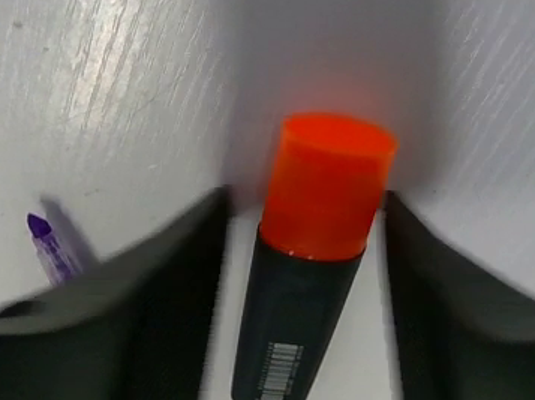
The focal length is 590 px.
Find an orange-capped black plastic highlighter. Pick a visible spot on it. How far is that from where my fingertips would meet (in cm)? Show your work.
Where the fingertips would meet: pixel (302, 197), depth ≈ 14.9 cm
Orange-capped black plastic highlighter: pixel (333, 161), depth ≈ 12.7 cm
Forward = object depth − fingertip depth = 12.7 − 14.9 = -2.2 cm
Right of the fingertips ≈ 0.7 cm
Down from the fingertips ≈ -1.1 cm
Total distance = √(forward² + right² + down²) = √((-2.2)² + 0.7² + (-1.1)²) = 2.6 cm
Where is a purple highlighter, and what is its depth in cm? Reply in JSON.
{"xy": [56, 258], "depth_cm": 15.3}
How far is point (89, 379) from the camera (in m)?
0.066
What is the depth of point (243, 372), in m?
0.168
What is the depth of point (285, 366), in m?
0.163
